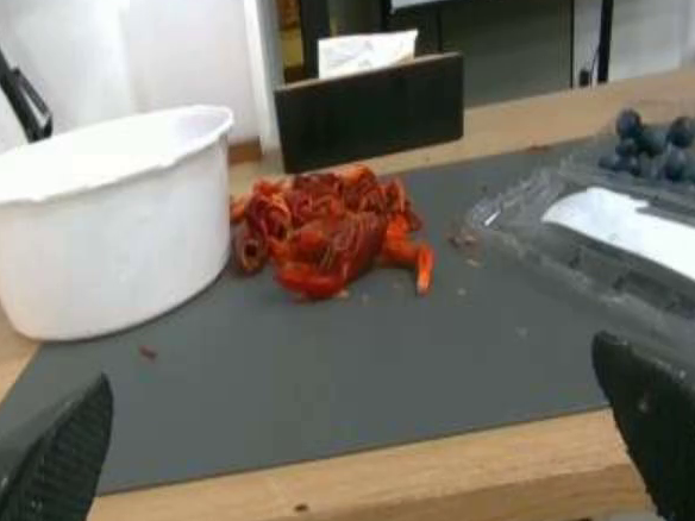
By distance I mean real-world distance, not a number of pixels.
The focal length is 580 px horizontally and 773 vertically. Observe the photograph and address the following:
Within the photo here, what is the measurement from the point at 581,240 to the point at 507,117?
43.8 cm

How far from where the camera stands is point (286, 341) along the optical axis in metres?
0.37

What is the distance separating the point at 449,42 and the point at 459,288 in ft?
8.28

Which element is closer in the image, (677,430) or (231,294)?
(677,430)

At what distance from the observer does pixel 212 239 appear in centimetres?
44.0

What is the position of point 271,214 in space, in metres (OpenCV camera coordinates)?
(-0.067, -0.029, 0.497)

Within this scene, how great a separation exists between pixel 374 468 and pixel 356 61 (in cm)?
53.1

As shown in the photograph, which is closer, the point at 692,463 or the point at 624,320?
the point at 692,463

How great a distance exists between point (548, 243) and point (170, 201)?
256 millimetres

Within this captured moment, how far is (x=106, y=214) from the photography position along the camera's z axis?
371 mm

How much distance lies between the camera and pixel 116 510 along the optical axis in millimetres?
257

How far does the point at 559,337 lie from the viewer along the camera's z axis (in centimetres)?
33.3

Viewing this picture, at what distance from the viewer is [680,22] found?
2881mm

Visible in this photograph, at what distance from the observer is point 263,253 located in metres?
0.46

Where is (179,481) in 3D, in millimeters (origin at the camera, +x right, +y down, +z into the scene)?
(-83, 81, 269)

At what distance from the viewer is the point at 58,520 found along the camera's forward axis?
90 millimetres

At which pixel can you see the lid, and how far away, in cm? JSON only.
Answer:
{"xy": [652, 246], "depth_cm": 36.1}

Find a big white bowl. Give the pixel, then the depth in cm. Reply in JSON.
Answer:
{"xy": [99, 214], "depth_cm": 36.9}
